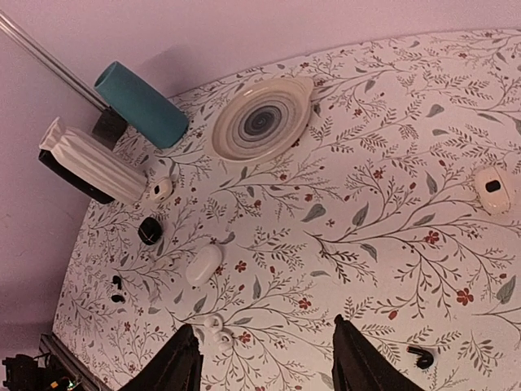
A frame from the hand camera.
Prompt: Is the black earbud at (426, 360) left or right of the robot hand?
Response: right

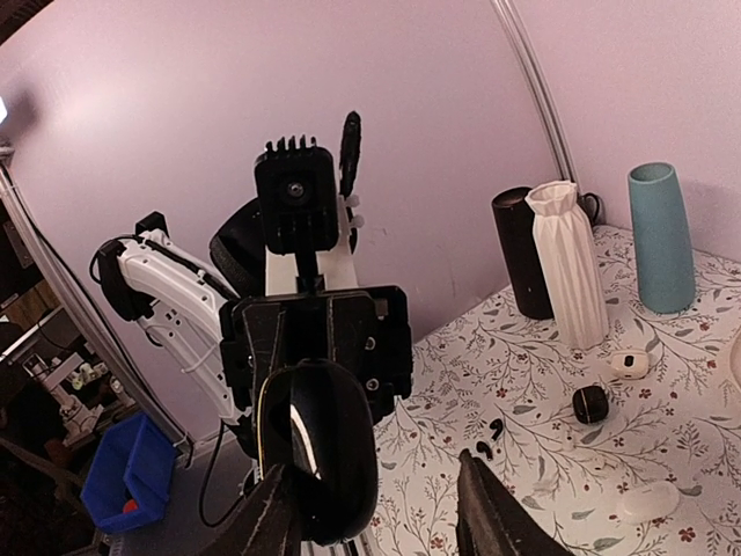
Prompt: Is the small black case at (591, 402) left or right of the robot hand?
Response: right

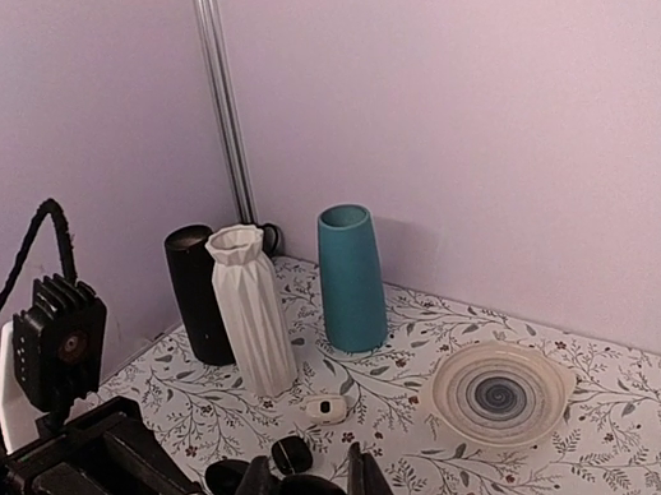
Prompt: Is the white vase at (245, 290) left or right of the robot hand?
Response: left

